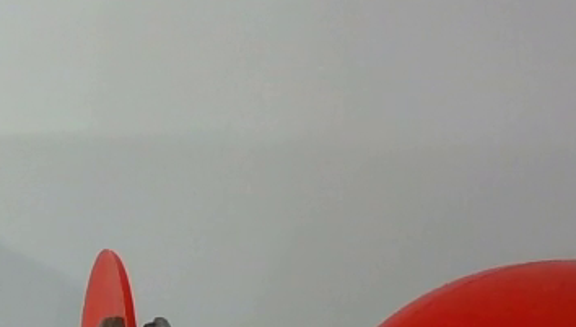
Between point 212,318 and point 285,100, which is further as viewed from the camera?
point 212,318

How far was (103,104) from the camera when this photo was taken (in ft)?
1.846

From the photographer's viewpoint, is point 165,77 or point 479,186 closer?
point 479,186

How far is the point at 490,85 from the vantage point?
0.408 meters

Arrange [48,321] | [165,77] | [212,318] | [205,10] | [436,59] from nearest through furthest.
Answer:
[436,59] → [205,10] → [165,77] → [212,318] → [48,321]

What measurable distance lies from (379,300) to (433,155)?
127mm

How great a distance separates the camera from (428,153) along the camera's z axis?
1.458 feet

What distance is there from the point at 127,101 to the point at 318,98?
6.47 inches

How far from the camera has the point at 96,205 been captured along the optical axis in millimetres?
630

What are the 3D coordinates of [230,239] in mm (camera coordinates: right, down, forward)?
(-47, 61, 564)

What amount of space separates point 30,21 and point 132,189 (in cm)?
16.1

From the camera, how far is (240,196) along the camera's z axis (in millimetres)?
536

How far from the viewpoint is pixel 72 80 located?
0.566 meters

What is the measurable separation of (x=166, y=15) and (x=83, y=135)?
0.157m

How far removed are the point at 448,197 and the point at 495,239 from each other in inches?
1.47

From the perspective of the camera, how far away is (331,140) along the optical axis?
1.555 feet

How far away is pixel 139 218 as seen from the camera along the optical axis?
1.996 ft

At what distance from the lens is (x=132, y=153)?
572 mm

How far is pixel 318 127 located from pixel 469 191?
100mm

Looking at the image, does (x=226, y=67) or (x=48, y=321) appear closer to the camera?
(x=226, y=67)

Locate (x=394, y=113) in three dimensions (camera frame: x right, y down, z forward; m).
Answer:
(0.060, -0.028, 0.443)

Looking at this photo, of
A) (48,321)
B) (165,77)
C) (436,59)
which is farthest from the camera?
(48,321)

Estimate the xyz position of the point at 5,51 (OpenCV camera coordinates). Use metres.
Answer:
(-0.243, -0.099, 0.589)
